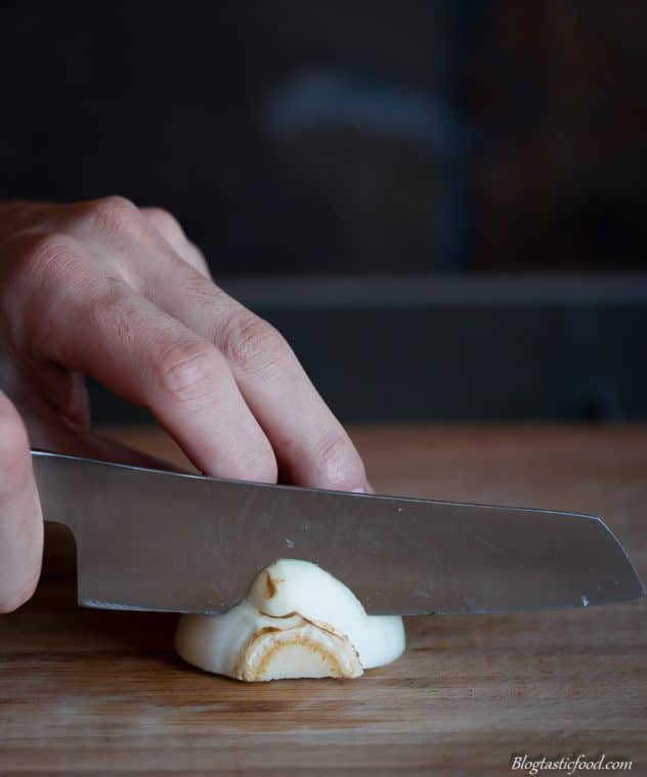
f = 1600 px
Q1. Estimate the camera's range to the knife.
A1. 44.4 centimetres

